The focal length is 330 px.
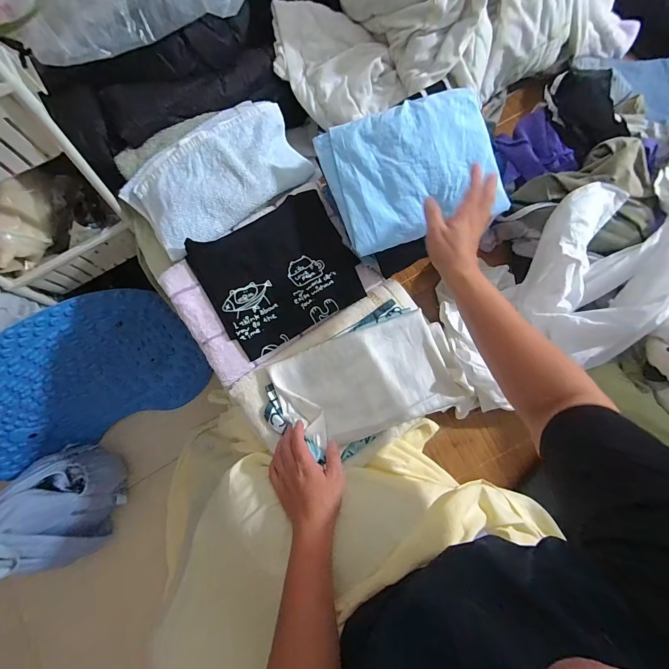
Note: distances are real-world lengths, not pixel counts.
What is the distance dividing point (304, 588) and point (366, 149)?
61.0 centimetres

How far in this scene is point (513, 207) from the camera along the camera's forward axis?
1.967ft

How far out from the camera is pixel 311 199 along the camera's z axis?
23.46 inches

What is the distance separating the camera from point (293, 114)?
671 mm

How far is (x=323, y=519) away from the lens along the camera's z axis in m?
0.423

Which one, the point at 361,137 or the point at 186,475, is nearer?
the point at 361,137

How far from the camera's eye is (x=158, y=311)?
0.902 meters

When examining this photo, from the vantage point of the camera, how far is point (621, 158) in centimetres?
51.0

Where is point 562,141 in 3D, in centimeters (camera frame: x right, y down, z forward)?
(38.6, -32.7, 56.6)

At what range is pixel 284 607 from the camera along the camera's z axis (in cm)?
37.5

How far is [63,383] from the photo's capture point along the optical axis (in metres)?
0.818

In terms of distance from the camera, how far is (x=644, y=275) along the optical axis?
48.9 centimetres

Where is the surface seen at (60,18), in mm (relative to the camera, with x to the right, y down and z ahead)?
(-368, -424, 448)

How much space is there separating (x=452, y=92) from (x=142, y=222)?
599mm

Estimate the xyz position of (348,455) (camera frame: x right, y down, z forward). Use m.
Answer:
(0.022, 0.188, 0.516)

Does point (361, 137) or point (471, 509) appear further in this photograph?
point (361, 137)

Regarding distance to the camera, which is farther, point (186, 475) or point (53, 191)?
point (186, 475)

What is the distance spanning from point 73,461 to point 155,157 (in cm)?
73.9

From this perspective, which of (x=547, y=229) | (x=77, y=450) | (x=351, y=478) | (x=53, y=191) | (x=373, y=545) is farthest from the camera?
(x=77, y=450)

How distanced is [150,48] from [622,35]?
0.912m

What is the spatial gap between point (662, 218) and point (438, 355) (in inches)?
15.95

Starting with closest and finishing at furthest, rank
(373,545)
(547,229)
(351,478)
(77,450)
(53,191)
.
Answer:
(373,545), (351,478), (547,229), (53,191), (77,450)

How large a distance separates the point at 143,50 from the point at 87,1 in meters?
0.074
